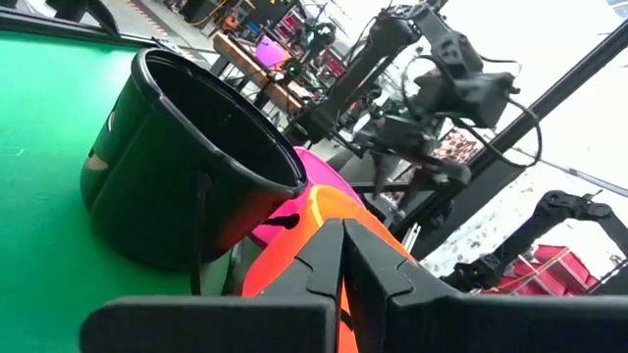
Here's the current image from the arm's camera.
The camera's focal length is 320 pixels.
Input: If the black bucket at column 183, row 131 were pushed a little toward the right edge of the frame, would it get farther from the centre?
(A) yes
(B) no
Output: B
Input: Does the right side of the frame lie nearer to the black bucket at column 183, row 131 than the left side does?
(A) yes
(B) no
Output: B
